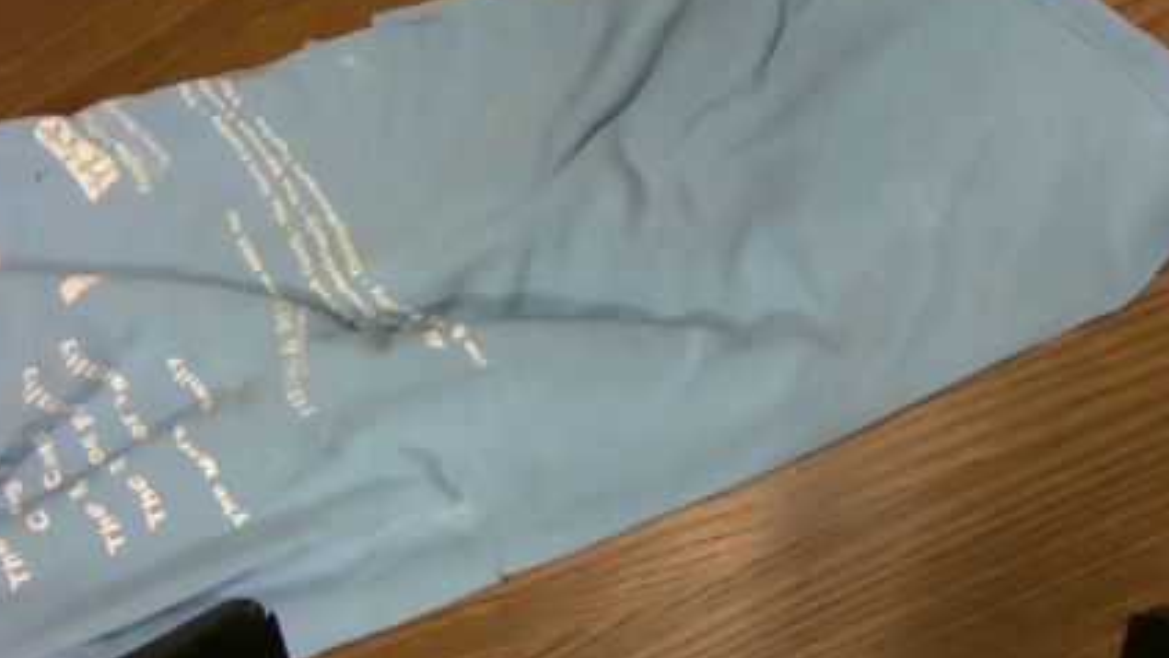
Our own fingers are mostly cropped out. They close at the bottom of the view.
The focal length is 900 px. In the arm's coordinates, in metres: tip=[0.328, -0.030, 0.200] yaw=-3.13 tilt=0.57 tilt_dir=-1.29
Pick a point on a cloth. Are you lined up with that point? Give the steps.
Cloth: at (316, 327)
Going straight down, the gripper lands at: (806, 504)
Offset right in the picture ≈ -0.185 m
Offset up in the picture ≈ 0.061 m
Picture right, in the arm's axes = (cos(yaw), sin(yaw)) = (cos(-3.13), sin(-3.13)) = (-1.000, -0.012)
Picture up, in the arm's axes = (-sin(yaw), cos(yaw)) = (0.012, -1.000)
Move = offset right × picture right + offset up × picture up = -0.185 × (-1.000, -0.012) + 0.061 × (0.012, -1.000) = (0.186, -0.059) m
Target = tip + move = (0.328, -0.030) + (0.186, -0.059) = (0.514, -0.089) m
Length of the move = √(0.186² + (-0.059)²) = 0.195 m
Lined up (within 0.02 m)? 0.195 ≥ 0.02, so no
